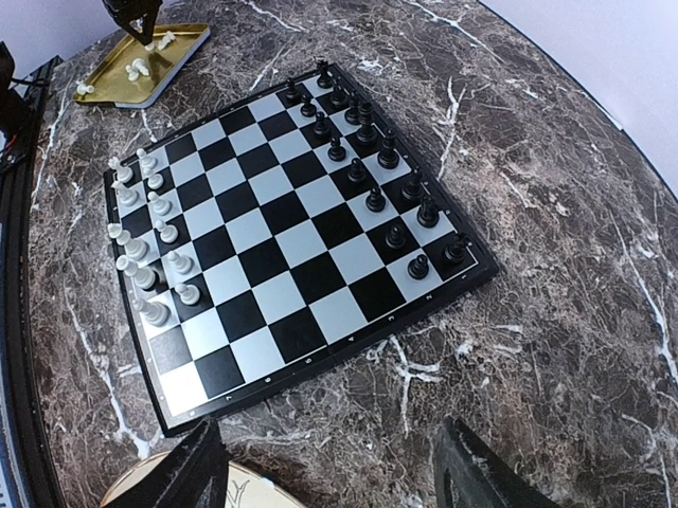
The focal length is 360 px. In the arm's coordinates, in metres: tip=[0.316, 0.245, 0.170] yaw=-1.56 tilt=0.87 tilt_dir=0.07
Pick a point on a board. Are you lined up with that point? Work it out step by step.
Board: pixel (300, 279)
Going straight down, the gripper lands at: (345, 422)
Gap right in the picture: about -0.032 m
Gap up in the picture: about 0.102 m
Picture right, in the arm's axes = (cos(yaw), sin(yaw)) = (cos(-1.56), sin(-1.56)) = (0.011, -1.000)
Picture up, in the arm's axes = (-sin(yaw), cos(yaw)) = (1.000, 0.011)
Move = gap right * picture right + gap up * picture up = -0.032 * (0.011, -1.000) + 0.102 * (1.000, 0.011) = (0.102, 0.033) m
New position = tip + move = (0.316, 0.245) + (0.102, 0.033) = (0.418, 0.278) m
Length of the move = sqrt(0.102^2 + 0.033^2) = 0.107 m
Lined up (within 0.02 m)? 0.107 >= 0.02, so no
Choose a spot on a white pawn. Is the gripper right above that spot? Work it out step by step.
White pawn: pixel (189, 293)
Going straight down, the gripper lands at: (345, 422)
Gap right in the picture: about -0.116 m
Gap up in the picture: about 0.090 m
Picture right, in the arm's axes = (cos(yaw), sin(yaw)) = (cos(-1.56), sin(-1.56)) = (0.011, -1.000)
Picture up, in the arm's axes = (-sin(yaw), cos(yaw)) = (1.000, 0.011)
Move = gap right * picture right + gap up * picture up = -0.116 * (0.011, -1.000) + 0.090 * (1.000, 0.011) = (0.089, 0.117) m
New position = tip + move = (0.316, 0.245) + (0.089, 0.117) = (0.405, 0.362) m
Length of the move = sqrt(0.089^2 + 0.117^2) = 0.147 m
Lined up (within 0.02 m)? 0.147 >= 0.02, so no
